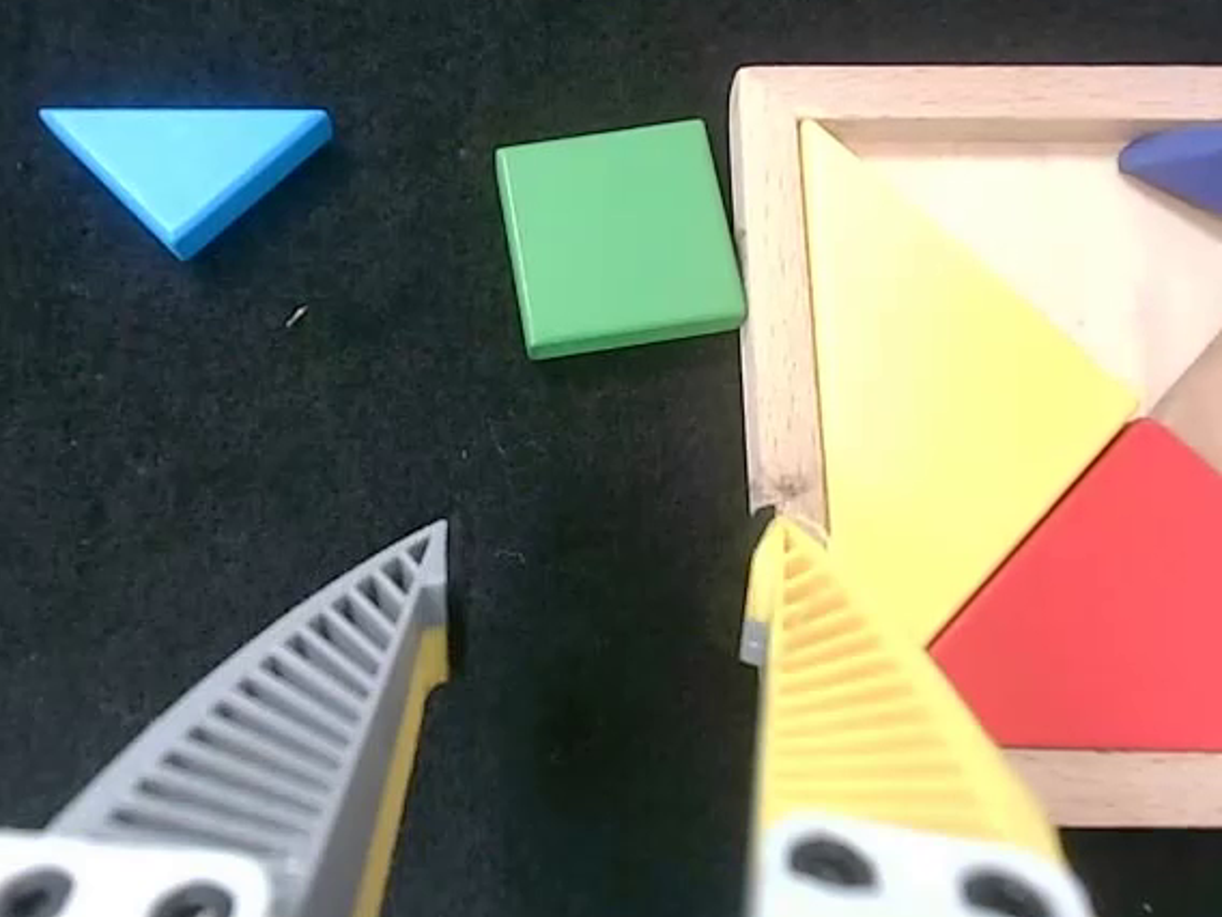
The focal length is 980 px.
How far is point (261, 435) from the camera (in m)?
0.156
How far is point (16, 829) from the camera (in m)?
0.142
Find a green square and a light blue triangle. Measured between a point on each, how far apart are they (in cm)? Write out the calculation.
Green square: at (620, 235), depth ~ 15.5 cm
Light blue triangle: at (192, 166), depth ~ 15.9 cm
Gap across the image ~ 7.0 cm
Depth gap = 15.9 - 15.5 = 0.4 cm
Distance = sqrt(gap across the image**2 + depth gap**2) = sqrt(7.0**2 + 0.4**2) = 7.0 cm
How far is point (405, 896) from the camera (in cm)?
14.0
